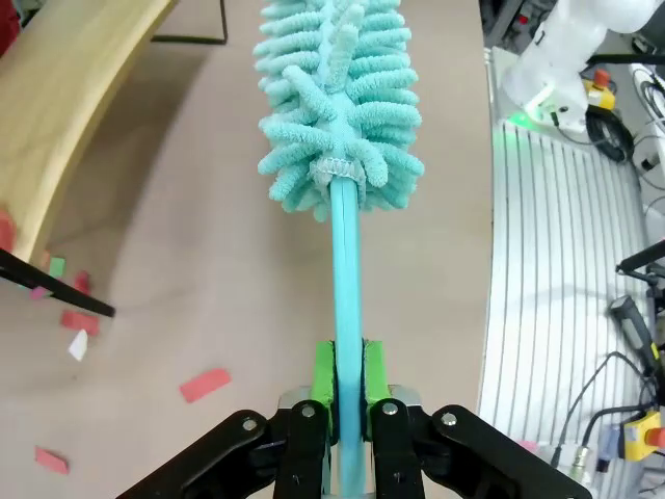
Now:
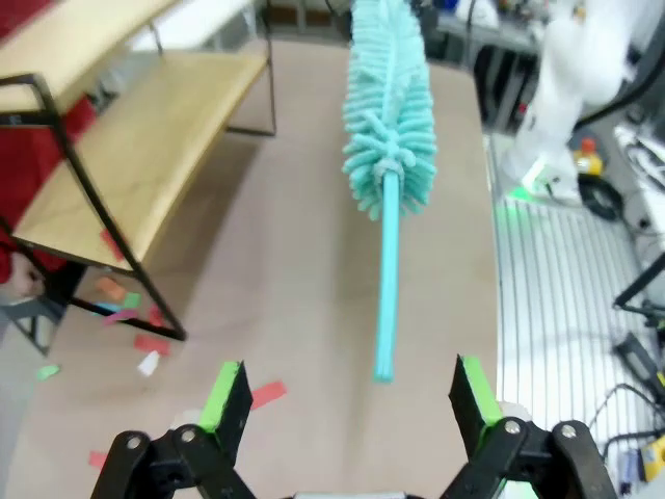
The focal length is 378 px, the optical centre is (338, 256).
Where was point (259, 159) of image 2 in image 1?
[203, 76]
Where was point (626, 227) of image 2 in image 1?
[633, 170]
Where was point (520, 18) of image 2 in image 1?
out of view
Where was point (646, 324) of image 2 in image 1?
[648, 292]
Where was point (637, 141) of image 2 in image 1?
[655, 80]
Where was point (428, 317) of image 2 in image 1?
[404, 284]
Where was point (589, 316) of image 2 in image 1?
[587, 271]
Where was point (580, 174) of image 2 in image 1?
[590, 106]
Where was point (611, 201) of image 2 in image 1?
[620, 139]
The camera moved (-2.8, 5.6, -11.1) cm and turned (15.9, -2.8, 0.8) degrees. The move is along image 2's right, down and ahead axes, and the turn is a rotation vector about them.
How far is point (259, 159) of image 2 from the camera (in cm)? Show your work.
Match in image 1: (203, 76)
Lens distortion: too large to triangulate
Depth by eye ≈ 62.4 cm
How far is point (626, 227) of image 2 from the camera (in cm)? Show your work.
Match in image 1: (633, 170)
Lens distortion: too large to triangulate
Depth by eye ≈ 79.7 cm
